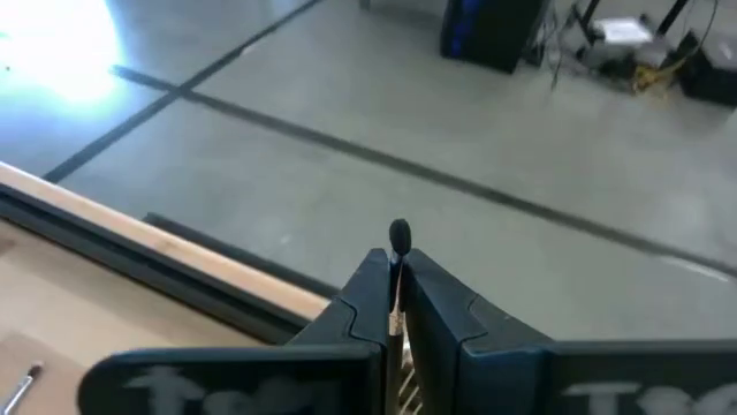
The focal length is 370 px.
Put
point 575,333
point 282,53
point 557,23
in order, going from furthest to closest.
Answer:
point 557,23 > point 282,53 > point 575,333

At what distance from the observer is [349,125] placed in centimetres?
176.1

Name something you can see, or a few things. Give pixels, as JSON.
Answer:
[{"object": "thin stick", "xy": [399, 238]}]

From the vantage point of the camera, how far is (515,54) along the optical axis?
2143mm

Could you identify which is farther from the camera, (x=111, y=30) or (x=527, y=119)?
(x=111, y=30)

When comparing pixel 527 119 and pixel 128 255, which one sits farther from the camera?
pixel 527 119

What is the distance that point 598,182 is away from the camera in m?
1.655

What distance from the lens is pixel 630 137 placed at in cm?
190.8

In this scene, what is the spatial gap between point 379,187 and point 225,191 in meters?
0.597

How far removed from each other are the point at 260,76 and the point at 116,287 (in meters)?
1.895

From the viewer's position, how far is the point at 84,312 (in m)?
0.233

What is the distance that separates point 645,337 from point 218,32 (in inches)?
99.55

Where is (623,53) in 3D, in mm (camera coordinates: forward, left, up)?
(2349, -1634, 953)

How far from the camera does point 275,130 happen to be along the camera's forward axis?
66.17 inches

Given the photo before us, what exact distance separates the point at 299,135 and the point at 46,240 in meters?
1.454

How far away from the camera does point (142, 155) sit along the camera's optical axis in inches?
59.40

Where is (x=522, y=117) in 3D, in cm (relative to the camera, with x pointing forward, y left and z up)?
(193.5, -81.0, 45.1)

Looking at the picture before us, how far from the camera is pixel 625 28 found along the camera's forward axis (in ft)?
7.926
